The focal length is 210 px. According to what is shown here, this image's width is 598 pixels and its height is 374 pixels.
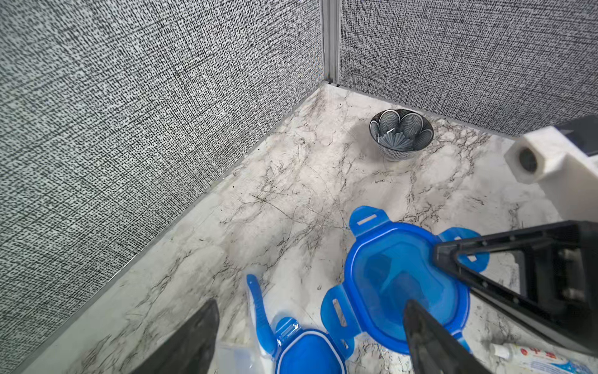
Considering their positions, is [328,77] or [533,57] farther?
[328,77]

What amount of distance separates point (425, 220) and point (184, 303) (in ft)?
1.297

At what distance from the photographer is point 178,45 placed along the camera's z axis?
1.054 ft

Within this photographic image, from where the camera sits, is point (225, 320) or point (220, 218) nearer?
point (225, 320)

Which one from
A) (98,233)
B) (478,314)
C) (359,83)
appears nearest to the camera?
(478,314)

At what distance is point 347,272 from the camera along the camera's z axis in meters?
0.161

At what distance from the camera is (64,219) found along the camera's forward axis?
0.291 m

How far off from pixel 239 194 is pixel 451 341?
38.5 centimetres

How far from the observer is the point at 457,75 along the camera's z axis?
1.555 feet

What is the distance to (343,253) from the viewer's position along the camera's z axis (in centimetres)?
32.8

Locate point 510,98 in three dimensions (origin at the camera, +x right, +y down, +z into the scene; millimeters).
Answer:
(439, -185, 447)

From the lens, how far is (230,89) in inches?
16.40

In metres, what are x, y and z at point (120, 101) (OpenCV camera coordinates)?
(-0.261, -0.117, 0.293)

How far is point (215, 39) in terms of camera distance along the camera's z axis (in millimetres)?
359

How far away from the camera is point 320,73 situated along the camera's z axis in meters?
0.616

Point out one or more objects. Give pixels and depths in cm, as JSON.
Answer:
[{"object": "toothbrush", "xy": [259, 311], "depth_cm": 28.3}, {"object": "blue clip lid", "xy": [405, 285], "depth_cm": 15.2}, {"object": "loose blue lid", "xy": [307, 353], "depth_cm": 26.1}]

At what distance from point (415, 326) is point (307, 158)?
1.252 ft

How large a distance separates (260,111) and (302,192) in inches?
8.85
